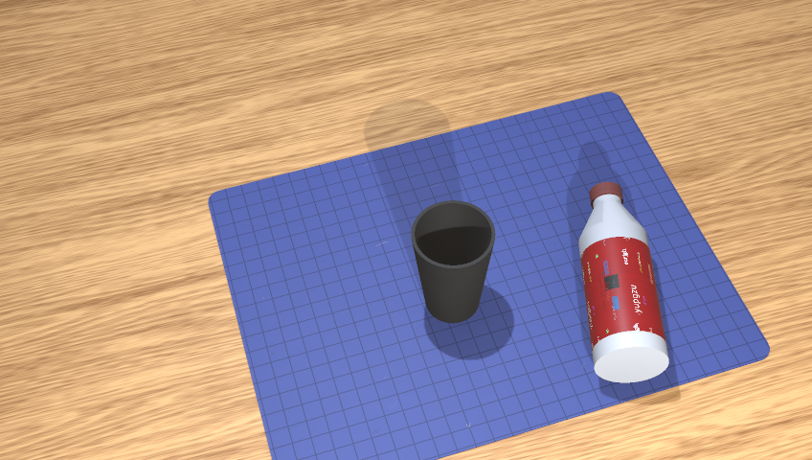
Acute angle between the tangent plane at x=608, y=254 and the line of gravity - 68°
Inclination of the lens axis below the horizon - 54°
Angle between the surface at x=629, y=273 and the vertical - 84°
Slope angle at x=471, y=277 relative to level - 84°
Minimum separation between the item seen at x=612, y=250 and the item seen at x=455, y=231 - 8.7 cm
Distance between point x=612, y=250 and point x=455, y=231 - 13.7 cm
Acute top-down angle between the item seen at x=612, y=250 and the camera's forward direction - 2°
